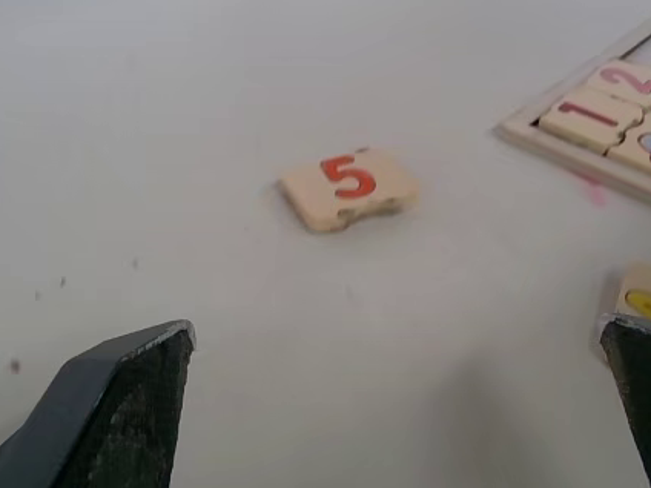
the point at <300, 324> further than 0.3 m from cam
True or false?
False.
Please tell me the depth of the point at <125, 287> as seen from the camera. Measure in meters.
It's 0.16 m away.
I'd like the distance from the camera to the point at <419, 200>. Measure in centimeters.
I'd say 19 cm.
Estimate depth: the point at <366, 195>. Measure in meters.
Maybe 0.18 m.
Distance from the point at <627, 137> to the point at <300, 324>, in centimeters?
roughly 15 cm
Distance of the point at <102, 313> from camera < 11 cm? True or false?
False.
